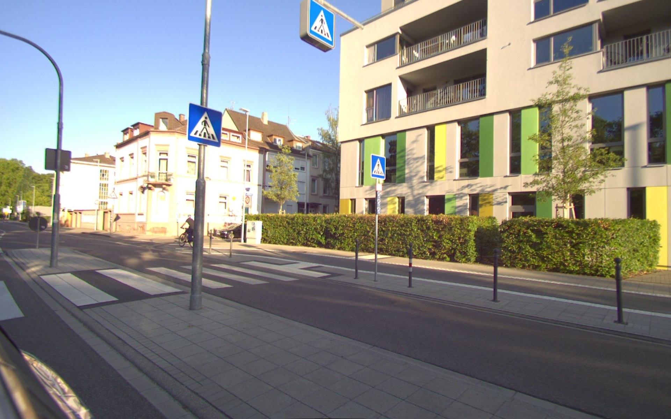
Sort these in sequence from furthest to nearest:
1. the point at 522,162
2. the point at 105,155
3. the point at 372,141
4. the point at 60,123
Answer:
the point at 105,155 → the point at 372,141 → the point at 522,162 → the point at 60,123

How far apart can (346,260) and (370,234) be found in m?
2.77

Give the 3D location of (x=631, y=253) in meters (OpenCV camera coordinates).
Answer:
(9.01, 1.31, 10.42)

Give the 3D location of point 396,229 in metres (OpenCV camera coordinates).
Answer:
(2.88, 0.89, 15.18)

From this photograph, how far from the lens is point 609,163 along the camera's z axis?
13605 millimetres

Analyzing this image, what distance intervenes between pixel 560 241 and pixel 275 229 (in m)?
14.6

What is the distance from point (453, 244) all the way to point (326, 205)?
38482 mm

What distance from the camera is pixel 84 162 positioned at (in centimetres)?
5790

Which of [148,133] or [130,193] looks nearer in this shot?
[148,133]

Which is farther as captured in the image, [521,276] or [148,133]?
[148,133]

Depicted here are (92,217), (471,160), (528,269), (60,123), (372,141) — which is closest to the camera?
(60,123)

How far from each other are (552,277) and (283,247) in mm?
13156

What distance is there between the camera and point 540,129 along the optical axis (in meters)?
15.4

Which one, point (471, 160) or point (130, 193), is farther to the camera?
point (130, 193)

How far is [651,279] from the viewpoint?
10.1 m

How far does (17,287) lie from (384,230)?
40.1ft

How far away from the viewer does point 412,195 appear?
1939cm

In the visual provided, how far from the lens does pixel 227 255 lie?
48.5 ft

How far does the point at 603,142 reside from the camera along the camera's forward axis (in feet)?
45.5

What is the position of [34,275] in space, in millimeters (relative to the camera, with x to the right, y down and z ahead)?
(-7281, 1610, 8567)

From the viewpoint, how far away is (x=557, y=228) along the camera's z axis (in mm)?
11084

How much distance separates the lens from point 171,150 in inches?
1273

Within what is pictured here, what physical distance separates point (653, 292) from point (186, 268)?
12.1 m
